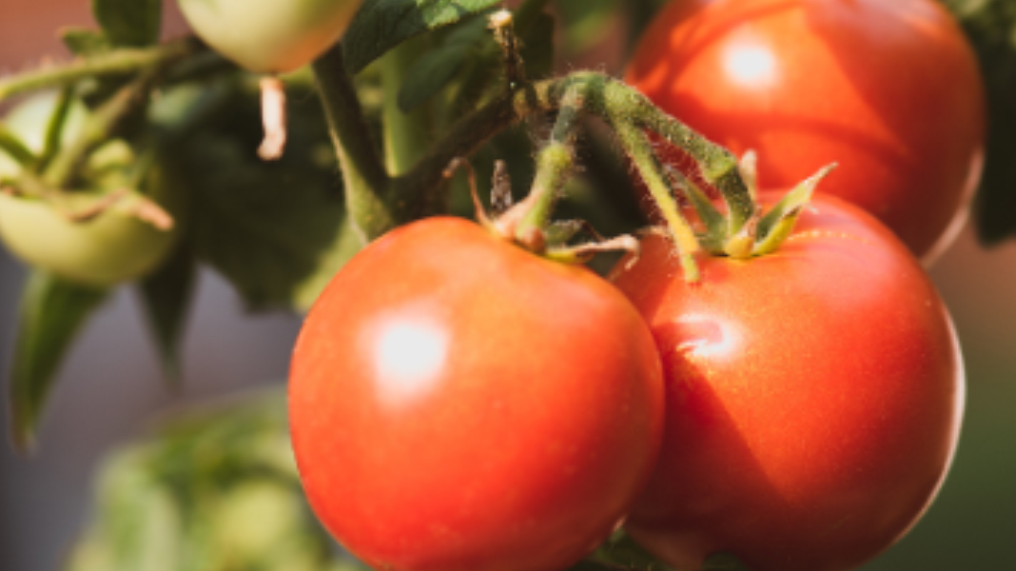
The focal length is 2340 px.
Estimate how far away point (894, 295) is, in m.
0.37
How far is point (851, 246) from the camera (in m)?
0.38
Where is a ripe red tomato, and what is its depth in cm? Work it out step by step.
Pixel: (797, 398)
Edge pixels: (752, 566), (849, 206)
Span in the image = sqrt((849 - 752)^2 + (566 - 206)^2) = 373 px
Physical span ≈ 5.9 cm
Depth = focal length * physical span / span in the image = 2340 * 5.9 / 373 = 37.0 cm
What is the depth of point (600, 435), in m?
0.34
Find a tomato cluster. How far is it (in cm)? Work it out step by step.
Pixel: (663, 358)
Edge pixels: (349, 546), (977, 129)
Span in the image = sqrt((977 - 349)^2 + (546 - 129)^2) = 754 px
Physical span ≈ 11.8 cm
Depth = focal length * physical span / span in the image = 2340 * 11.8 / 754 = 36.6 cm
